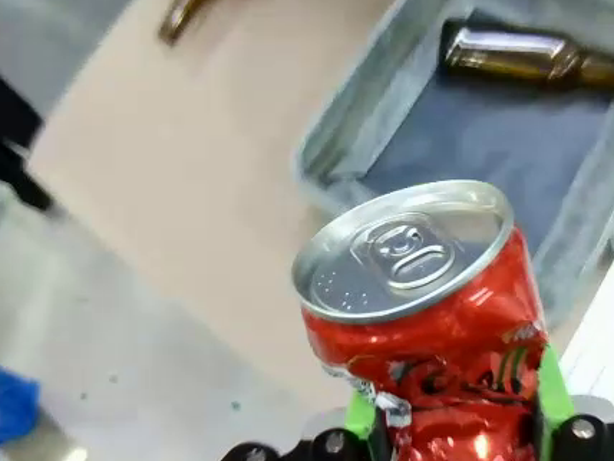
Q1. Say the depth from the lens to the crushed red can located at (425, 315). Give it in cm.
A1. 10.4 cm, roughly.

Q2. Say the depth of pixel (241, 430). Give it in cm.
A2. 133.3 cm, roughly.

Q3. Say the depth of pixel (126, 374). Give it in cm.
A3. 147.0 cm, roughly.

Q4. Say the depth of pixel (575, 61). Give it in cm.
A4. 37.4 cm, roughly.

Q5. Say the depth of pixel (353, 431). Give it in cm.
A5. 10.4 cm, roughly.

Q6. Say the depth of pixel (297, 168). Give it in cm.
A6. 36.6 cm, roughly.

